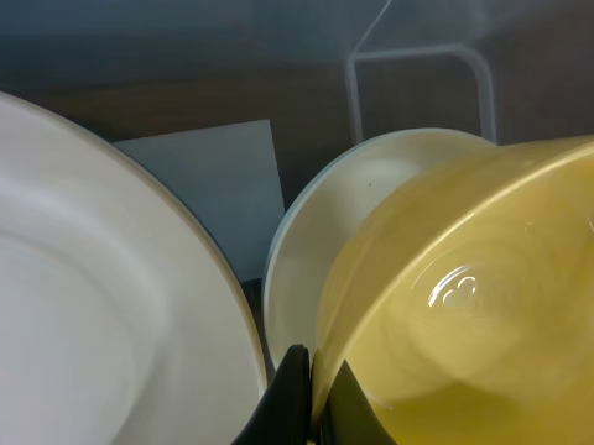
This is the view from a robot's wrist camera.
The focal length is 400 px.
Which has the larger depth value, the point at (x=168, y=303) or the point at (x=431, y=61)? Use a full sentence. -> Of the pair the point at (x=168, y=303) and the point at (x=431, y=61), the one farther out is the point at (x=431, y=61).
Quick one: depth of the point at (x=296, y=377)? Use inches. Round it. Use a full sentence. -> In camera coordinates, the point at (x=296, y=377) has a depth of 3 inches.
How far away does the point at (x=154, y=77) sit from the point where this was shot? Use inches. Round it. Use a full sentence. -> Along the camera's viewing axis, the point at (x=154, y=77) is 7 inches out.
Measure the straight-line distance from the point at (x=431, y=61) to the point at (x=468, y=80). Use inches. Round it. Use a full sentence. -> As the crow flies, the point at (x=431, y=61) to the point at (x=468, y=80) is 1 inch.
Calculate the distance from the point at (x=78, y=423) to the point at (x=154, y=77). Use inches. Round it. Use a full sentence. -> The estimated distance from the point at (x=154, y=77) to the point at (x=78, y=423) is 6 inches.
checking depth order, the point at (x=298, y=373) or the point at (x=78, y=423) nearer the camera? Use a full sentence. -> Checking the point at (x=298, y=373) against the point at (x=78, y=423), the one with less depth is the point at (x=298, y=373).
